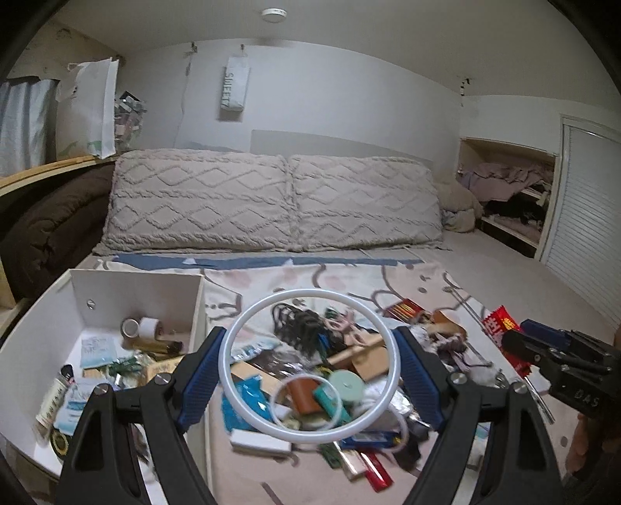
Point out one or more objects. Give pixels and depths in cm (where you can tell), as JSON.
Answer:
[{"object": "small bottle", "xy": [52, 404]}, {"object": "mint green disc", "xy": [346, 385], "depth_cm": 26.4}, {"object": "red box", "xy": [404, 309], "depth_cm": 44.8}, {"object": "gold tube", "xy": [153, 346], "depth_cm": 27.2}, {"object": "blue wrapper", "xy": [256, 396], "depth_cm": 23.8}, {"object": "white box", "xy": [136, 284], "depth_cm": 29.4}]

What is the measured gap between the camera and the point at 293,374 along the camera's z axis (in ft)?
0.885

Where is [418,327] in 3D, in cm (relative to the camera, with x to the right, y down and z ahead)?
(19.5, 10.7, 37.6)

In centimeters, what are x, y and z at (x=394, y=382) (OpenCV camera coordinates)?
(3.7, 4.9, 8.8)

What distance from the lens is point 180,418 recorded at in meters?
0.055

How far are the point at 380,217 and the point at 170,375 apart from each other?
87.0cm

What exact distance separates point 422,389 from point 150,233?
741 mm

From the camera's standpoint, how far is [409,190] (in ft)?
2.953

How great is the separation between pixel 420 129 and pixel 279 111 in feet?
2.916

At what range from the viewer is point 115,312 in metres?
0.296

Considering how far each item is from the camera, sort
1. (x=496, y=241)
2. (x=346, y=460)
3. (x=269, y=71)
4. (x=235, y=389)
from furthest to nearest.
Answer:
1. (x=496, y=241)
2. (x=269, y=71)
3. (x=346, y=460)
4. (x=235, y=389)

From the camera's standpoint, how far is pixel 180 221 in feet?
2.071

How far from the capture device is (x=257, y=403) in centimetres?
23.0

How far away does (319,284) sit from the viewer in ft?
1.718

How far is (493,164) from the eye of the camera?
1118 millimetres

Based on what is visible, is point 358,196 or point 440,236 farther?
point 440,236

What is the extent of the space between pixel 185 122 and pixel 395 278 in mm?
1213

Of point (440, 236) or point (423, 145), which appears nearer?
point (440, 236)
